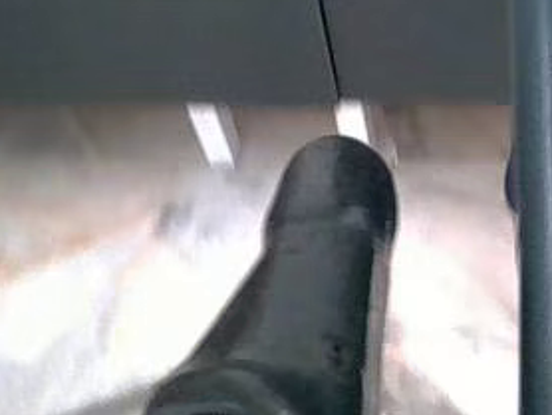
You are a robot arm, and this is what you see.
The point at (x=173, y=400) has a depth from the camera of 67 millimeters.
The depth at the point at (x=334, y=157) is 100 millimeters.
In this photo, of the point at (x=344, y=292) and the point at (x=157, y=24), the one closer to the camera is the point at (x=344, y=292).
The camera sees the point at (x=56, y=386) at a depth of 986 millimeters.
The range from the camera to the point at (x=306, y=0) is 752 millimeters.
From the viewpoint of this photo, the point at (x=344, y=229) is 83 millimeters away.
Going straight from the point at (x=56, y=386) to the point at (x=334, y=157) covers 947 millimeters.
